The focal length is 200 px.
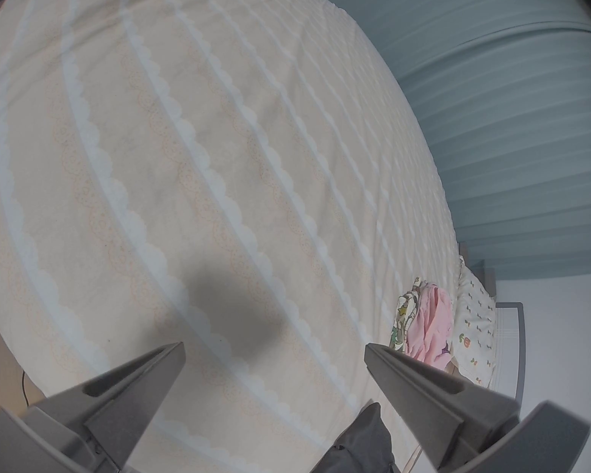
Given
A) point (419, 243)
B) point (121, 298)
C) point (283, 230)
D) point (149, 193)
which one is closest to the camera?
point (121, 298)

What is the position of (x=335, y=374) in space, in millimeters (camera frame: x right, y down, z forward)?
(58, 182, 225)

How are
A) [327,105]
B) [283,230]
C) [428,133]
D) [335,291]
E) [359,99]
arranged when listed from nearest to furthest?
[283,230], [335,291], [327,105], [359,99], [428,133]

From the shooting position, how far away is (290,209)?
0.21m

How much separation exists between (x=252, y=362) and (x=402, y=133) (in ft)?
2.46

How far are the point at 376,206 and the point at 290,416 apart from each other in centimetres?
34.2

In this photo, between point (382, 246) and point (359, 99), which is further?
point (359, 99)

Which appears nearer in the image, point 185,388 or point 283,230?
point 185,388

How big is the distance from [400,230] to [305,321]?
31.3 cm

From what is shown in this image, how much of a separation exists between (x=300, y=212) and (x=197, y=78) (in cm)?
18.7

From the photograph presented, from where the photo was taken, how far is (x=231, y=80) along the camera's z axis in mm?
188

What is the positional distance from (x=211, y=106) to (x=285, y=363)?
274 millimetres

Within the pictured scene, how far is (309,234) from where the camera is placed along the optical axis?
0.739 feet

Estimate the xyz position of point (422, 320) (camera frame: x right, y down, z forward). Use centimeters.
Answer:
(25.7, 16.0, 33.7)

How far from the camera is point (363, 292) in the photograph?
280mm

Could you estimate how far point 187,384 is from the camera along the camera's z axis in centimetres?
11.4

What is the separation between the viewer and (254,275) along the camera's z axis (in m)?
0.17

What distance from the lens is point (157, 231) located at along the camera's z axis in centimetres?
12.4

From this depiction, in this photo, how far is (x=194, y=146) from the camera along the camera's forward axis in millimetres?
153

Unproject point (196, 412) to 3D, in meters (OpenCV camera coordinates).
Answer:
(-0.078, 0.145, 0.112)

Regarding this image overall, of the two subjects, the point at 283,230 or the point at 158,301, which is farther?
the point at 283,230

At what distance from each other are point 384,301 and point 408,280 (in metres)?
0.13

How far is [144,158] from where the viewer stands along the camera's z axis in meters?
0.12
